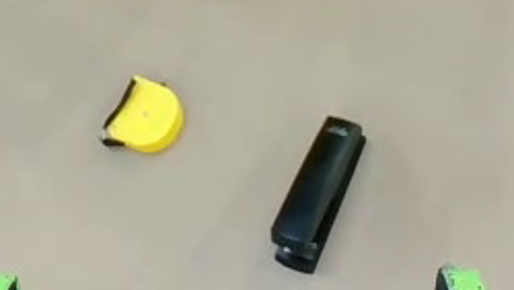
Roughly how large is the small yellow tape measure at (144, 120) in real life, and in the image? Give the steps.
Physical size ≈ 6.1 cm
Edge pixels: (131, 148), (163, 84)
Size in pixels = √((163 - 131)² + (148 - 84)²) = 72 px
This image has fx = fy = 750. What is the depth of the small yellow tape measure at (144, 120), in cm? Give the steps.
Depth = focal length · physical size / size in pixels = 750 · 6.1 / 72 = 63.5 cm
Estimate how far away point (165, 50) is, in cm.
68.4
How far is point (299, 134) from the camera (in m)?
0.610
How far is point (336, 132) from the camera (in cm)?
56.0
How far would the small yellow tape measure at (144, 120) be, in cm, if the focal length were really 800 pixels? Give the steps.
Depth = focal length · physical size / size in pixels = 800 · 6.1 / 72 = 67.8 cm
